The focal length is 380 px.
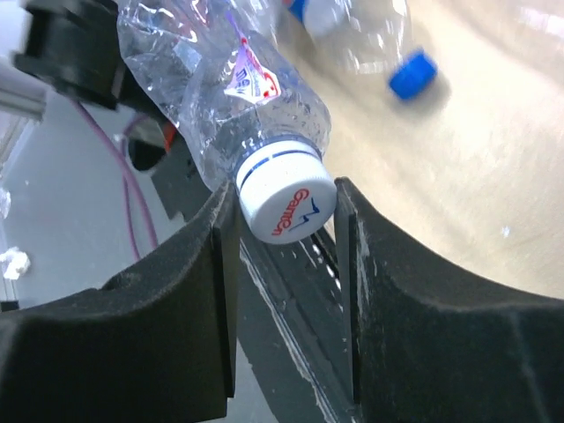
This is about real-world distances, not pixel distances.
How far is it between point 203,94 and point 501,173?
0.713ft

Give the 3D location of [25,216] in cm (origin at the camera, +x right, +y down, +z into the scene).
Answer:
(-48.5, 0.9, 71.6)

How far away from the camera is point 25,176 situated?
0.77 m

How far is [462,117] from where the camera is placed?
0.30 m

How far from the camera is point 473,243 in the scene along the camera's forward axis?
25.8 centimetres

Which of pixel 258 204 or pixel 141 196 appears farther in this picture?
pixel 141 196

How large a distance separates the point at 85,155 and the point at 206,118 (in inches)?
22.52

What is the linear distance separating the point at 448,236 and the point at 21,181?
0.82 m

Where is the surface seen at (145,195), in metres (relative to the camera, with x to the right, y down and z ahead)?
(-0.174, -0.020, 0.486)

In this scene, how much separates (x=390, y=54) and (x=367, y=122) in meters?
0.07

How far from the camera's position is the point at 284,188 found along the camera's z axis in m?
0.12

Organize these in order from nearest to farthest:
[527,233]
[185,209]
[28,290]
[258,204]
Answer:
[258,204] < [527,233] < [185,209] < [28,290]

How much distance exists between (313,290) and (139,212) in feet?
0.93

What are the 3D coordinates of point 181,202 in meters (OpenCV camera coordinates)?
(-0.114, -0.010, 0.433)

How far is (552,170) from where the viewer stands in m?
0.25

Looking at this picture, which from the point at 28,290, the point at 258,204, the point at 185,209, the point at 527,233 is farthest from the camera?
the point at 28,290

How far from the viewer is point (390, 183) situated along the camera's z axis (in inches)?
12.35

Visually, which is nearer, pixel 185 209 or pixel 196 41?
pixel 196 41

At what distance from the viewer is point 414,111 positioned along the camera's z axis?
0.33m

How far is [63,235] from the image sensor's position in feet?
1.95

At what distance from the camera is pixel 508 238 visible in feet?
0.81

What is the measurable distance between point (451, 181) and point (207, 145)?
20.6cm

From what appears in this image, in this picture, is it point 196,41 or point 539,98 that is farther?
point 539,98
